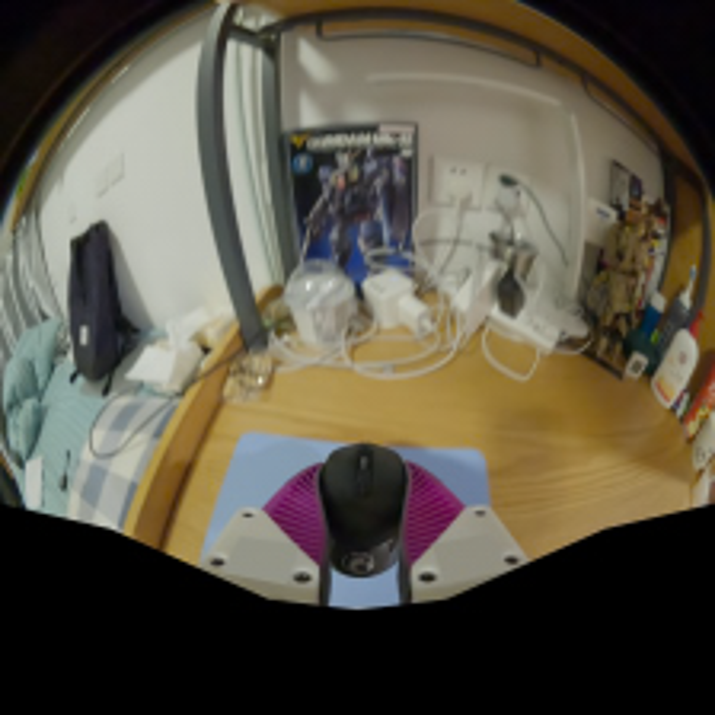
Is the spot at <451, 173> or the spot at <582, 445> the nearer one?
Answer:
The spot at <582, 445>.
I want to know how far the spot at <234, 547> is from the spot at <470, 225>. I need it in mm.
Answer:
Approx. 521 mm.
Which of the two, the spot at <477, 442> or the spot at <256, 566>, is further from the camera?
Answer:
The spot at <477, 442>.
The spot at <234, 547> — depth, in mm?
Answer:
Approx. 73 mm.
Which has the larger distance to the camera, the spot at <470, 225> or the spot at <451, 531>?
Answer:
The spot at <470, 225>.
